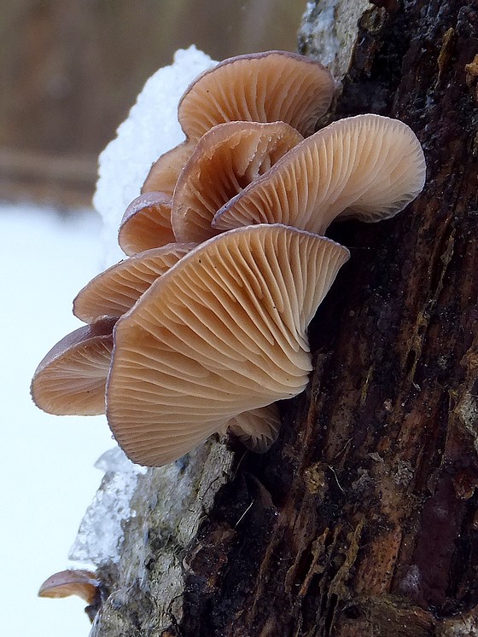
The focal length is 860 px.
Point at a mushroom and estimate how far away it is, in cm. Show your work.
Location: (217, 338)
Edge pixels: (118, 441), (317, 236)
Span in pixels = √((317 - 118)² + (441 - 236)²) = 286 px
Actual span ≈ 7.0 cm
Distance = focal length · actual span / span in pixels = 860 · 7.0 / 286 = 21.0 cm
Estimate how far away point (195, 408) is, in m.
0.225
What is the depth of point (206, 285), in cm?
19.7
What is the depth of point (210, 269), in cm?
19.4
